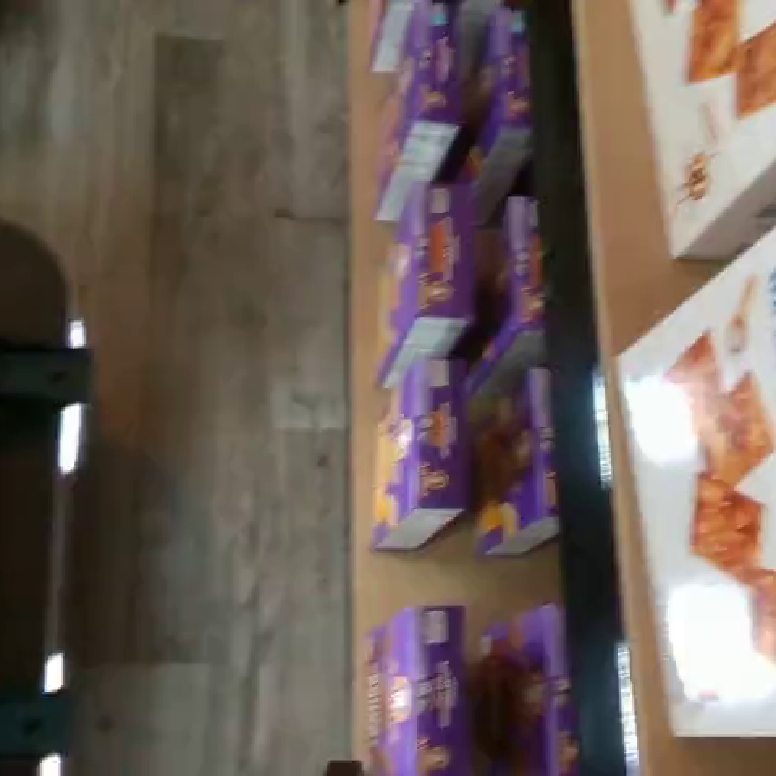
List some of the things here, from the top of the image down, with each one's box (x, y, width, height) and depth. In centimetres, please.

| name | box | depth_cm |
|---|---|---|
| purple snack box | [377, 0, 85, 221] | 96.2 |
| purple snack box | [466, 6, 66, 220] | 100.8 |
| purple snack box | [378, 184, 97, 204] | 88.5 |
| purple snack box | [467, 197, 78, 222] | 93.8 |
| purple snack box | [373, 359, 97, 191] | 84.0 |
| purple snack box | [475, 367, 84, 189] | 91.2 |
| purple snack box | [482, 605, 97, 171] | 79.5 |
| purple snack box | [386, 606, 86, 170] | 76.7 |
| purple snack box | [364, 627, 24, 149] | 91.8 |

